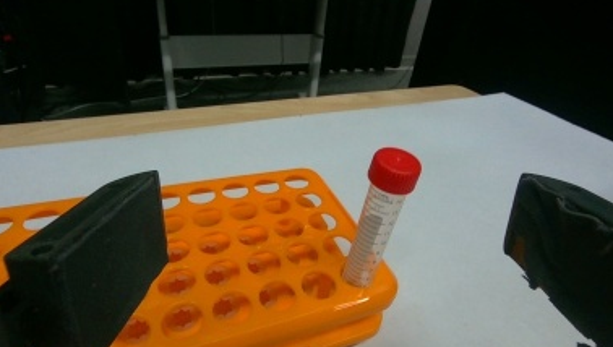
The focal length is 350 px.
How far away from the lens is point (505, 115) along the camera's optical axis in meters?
0.538

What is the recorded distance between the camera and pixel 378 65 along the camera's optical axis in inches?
102.09

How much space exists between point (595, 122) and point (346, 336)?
1.053 m

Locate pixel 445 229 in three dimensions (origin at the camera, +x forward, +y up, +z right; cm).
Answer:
(30.4, -4.8, 11.9)

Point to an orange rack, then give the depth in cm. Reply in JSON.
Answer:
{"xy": [226, 269], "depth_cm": 18.7}

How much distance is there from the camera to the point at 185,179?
1.058ft

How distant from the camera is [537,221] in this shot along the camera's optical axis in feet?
0.251

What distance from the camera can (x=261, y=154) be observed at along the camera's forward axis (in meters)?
0.372

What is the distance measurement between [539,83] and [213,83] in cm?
168.3

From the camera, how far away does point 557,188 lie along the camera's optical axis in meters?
0.074

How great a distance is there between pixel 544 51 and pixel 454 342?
1107 millimetres

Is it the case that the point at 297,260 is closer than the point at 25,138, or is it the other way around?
the point at 297,260

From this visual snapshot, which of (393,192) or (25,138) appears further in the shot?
(25,138)

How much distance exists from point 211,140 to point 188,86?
71.23 inches

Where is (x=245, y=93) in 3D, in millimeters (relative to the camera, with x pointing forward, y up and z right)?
(2066, 472, -359)

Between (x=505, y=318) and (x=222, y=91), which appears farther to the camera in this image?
(x=222, y=91)

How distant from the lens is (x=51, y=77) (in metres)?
1.682

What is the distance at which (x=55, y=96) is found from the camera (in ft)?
5.760
